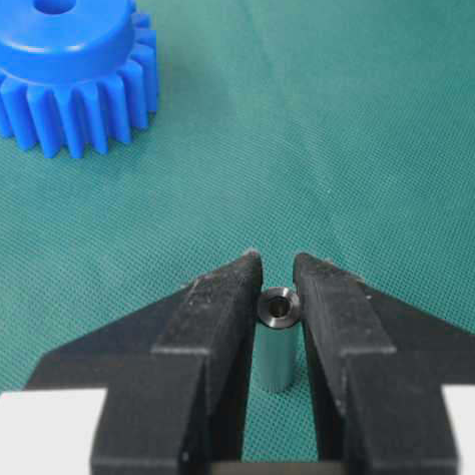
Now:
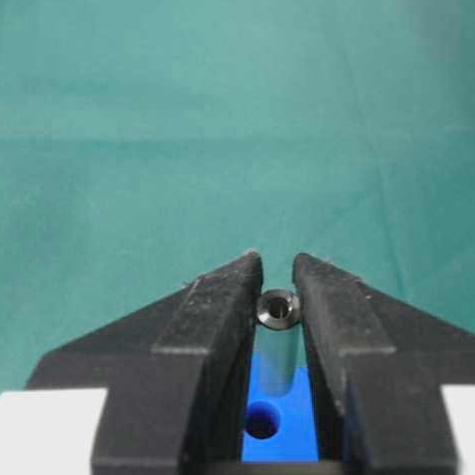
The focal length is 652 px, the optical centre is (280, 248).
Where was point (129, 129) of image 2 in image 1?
out of view
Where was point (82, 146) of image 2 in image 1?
out of view
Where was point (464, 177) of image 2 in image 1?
out of view
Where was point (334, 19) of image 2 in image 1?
out of view
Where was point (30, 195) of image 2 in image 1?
out of view
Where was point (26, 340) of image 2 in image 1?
out of view
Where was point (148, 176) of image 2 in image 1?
out of view
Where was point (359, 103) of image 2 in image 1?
out of view
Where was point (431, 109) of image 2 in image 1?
out of view
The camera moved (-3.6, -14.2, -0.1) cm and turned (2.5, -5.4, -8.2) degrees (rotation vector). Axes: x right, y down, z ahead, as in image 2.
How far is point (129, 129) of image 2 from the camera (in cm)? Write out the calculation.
Same point in image 1: out of view, so can't triangulate
Depth ≈ 35.2 cm
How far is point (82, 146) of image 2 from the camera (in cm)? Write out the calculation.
Same point in image 1: out of view, so can't triangulate
Depth ≈ 34.1 cm
